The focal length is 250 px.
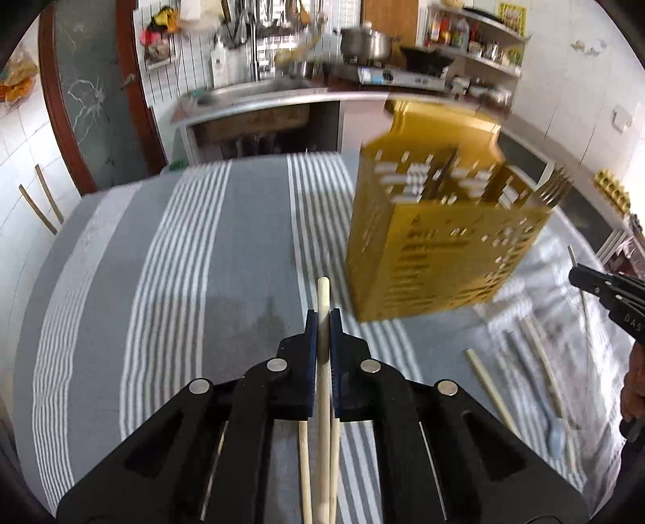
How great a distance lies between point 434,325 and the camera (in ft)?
0.69

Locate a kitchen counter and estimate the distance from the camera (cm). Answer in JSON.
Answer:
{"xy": [282, 97], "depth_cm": 70.7}

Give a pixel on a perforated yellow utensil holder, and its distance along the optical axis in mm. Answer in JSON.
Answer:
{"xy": [435, 242], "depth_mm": 141}

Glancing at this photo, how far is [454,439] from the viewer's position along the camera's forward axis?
0.143 ft

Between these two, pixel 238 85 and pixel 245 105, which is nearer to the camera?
pixel 245 105

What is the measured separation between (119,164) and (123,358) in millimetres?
1462

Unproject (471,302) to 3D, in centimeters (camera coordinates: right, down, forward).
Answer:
(14.9, 4.5, 21.5)

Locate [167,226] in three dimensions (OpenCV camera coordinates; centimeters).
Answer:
(-20.1, -4.0, 27.7)

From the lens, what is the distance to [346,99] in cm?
81.0

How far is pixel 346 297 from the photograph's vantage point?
0.755 feet

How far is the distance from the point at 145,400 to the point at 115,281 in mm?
152

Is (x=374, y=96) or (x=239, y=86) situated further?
(x=239, y=86)

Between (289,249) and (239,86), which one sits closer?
(289,249)

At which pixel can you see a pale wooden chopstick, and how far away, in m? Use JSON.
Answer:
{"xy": [323, 298], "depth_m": 0.127}

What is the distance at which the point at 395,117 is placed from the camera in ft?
0.50

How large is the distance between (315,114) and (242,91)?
34.7 centimetres

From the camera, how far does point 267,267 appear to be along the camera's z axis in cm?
24.7

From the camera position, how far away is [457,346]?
0.20 meters

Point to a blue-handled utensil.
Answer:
(556,431)

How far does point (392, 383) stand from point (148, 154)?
5.131ft

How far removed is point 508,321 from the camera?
0.21 m
